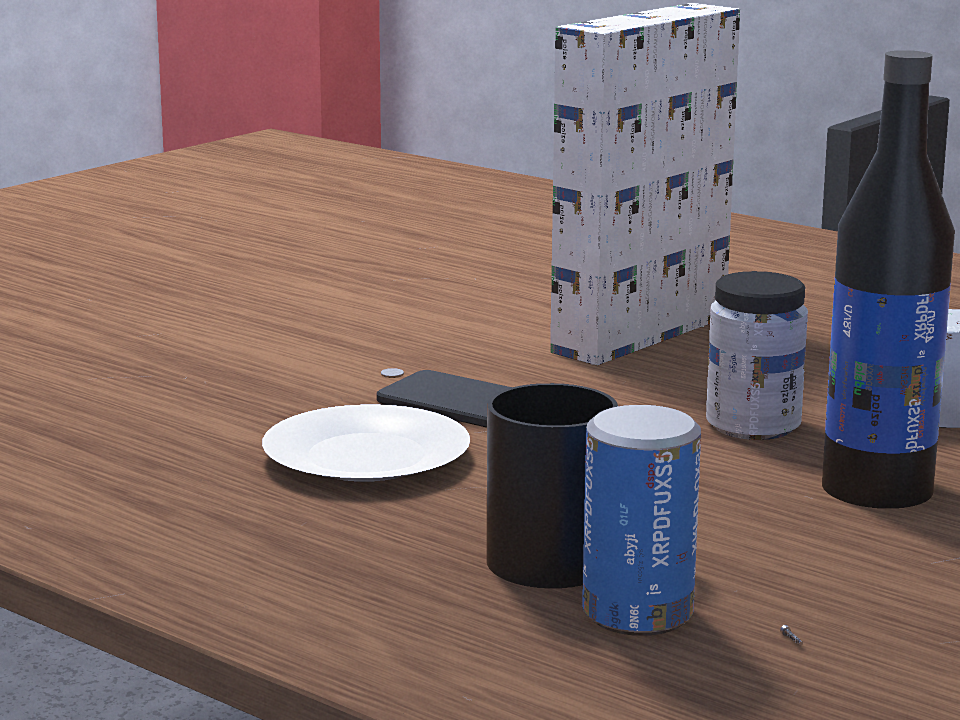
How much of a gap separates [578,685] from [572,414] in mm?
218

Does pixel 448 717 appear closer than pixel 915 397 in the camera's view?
Yes

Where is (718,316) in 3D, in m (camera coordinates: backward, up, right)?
(-1.438, 0.032, 0.174)

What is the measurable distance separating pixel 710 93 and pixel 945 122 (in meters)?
2.120

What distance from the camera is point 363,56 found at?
12.314 ft

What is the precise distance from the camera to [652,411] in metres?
1.152

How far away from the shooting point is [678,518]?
1125 millimetres

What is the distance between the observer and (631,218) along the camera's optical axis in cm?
160.5

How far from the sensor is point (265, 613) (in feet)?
3.847

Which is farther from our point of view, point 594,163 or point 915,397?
point 594,163

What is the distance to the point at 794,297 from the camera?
4.671ft

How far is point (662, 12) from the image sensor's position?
1.633m

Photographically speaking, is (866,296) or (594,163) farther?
(594,163)

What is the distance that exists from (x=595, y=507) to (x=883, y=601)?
0.197 meters

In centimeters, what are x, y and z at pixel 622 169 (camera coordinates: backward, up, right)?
(-158.2, 15.3, 11.4)

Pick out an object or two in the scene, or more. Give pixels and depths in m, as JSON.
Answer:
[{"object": "box", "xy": [641, 176], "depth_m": 1.603}, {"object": "can", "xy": [640, 519], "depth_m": 1.119}]

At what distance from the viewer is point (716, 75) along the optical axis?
64.99 inches

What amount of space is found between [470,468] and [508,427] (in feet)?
0.707
